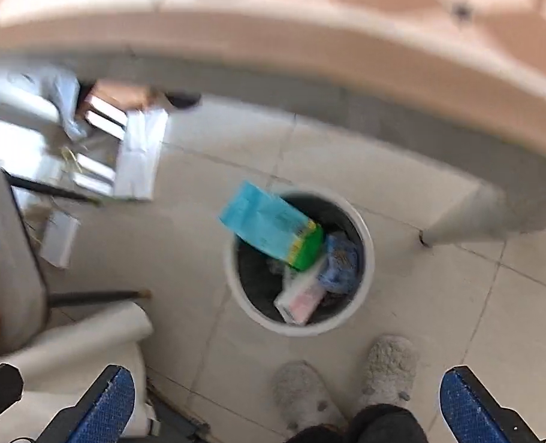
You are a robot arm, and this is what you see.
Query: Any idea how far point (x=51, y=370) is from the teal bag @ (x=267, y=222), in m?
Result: 0.514
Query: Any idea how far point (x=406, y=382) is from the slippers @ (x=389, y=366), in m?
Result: 0.057
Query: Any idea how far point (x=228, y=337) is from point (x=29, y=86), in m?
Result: 0.928
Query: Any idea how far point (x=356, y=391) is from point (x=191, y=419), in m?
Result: 0.448
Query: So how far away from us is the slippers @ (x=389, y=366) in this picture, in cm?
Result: 74.1
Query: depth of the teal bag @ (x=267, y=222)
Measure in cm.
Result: 62.1
